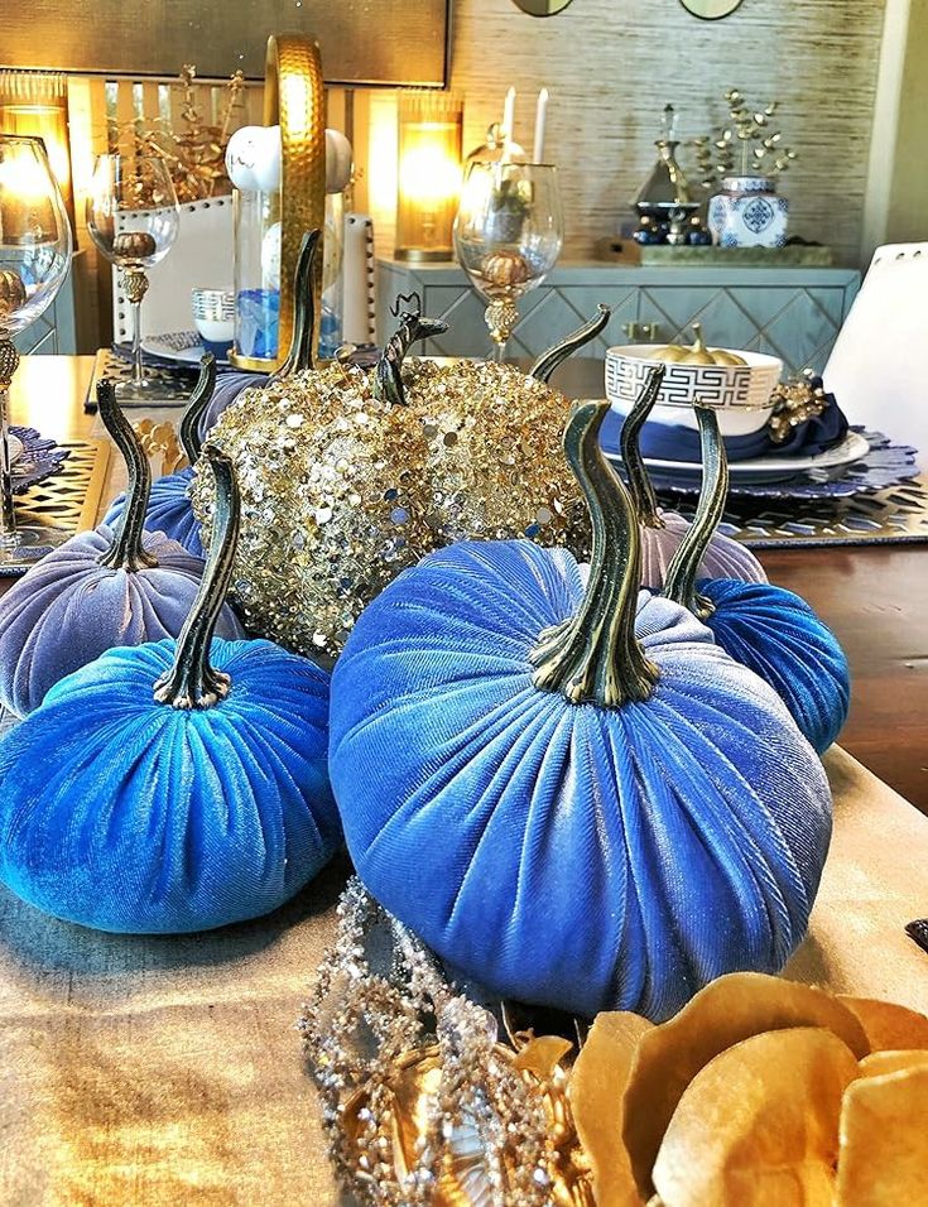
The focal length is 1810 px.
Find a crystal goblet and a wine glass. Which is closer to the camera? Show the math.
Crystal goblet: pixel (508, 236), depth ≈ 158.9 cm
Wine glass: pixel (135, 244), depth ≈ 182.9 cm
Compare the depths: 158.9 < 182.9
Closer to the camera: crystal goblet
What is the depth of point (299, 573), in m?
0.770
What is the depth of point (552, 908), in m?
0.656
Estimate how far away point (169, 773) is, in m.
0.697
